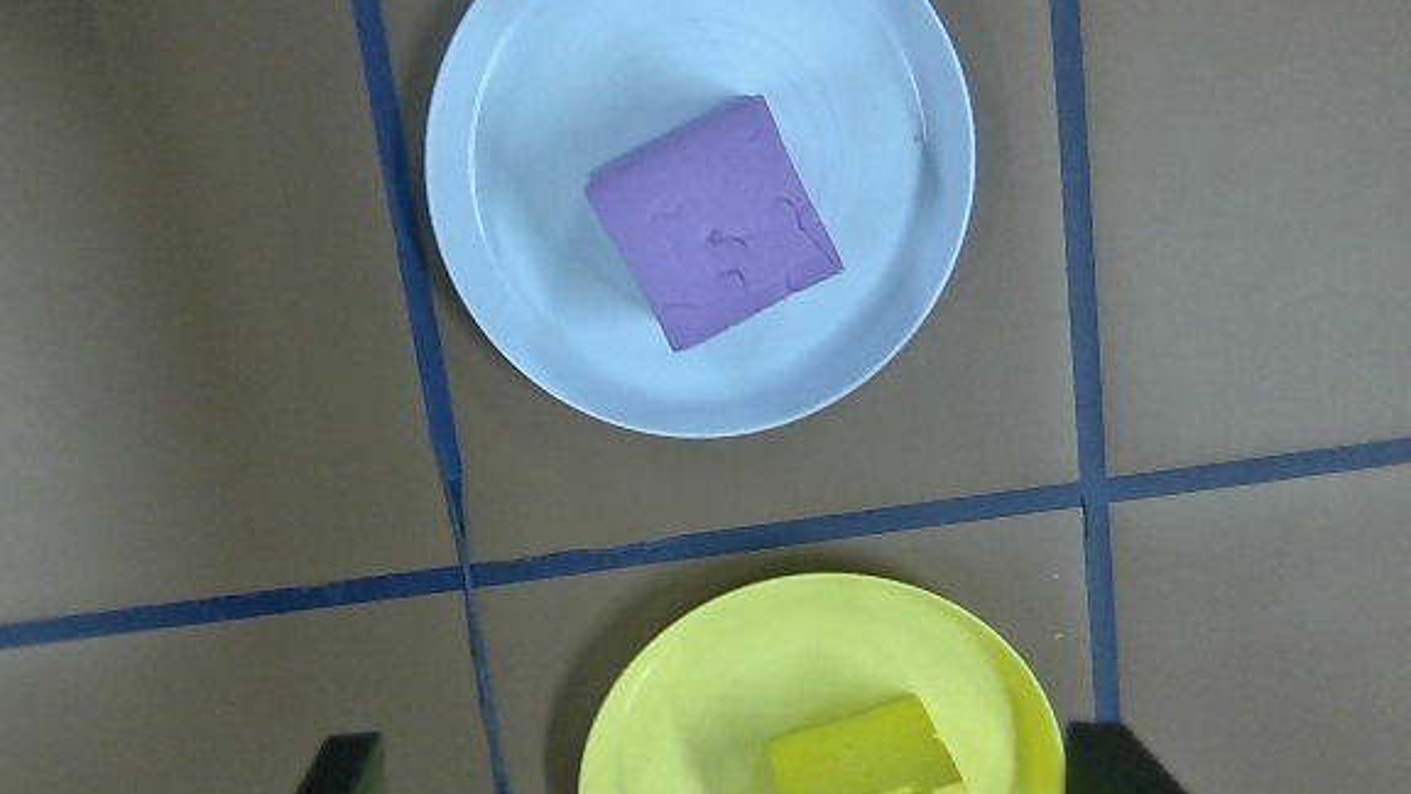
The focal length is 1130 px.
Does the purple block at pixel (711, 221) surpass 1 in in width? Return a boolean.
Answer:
true
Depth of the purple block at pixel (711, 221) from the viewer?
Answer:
13.3 in
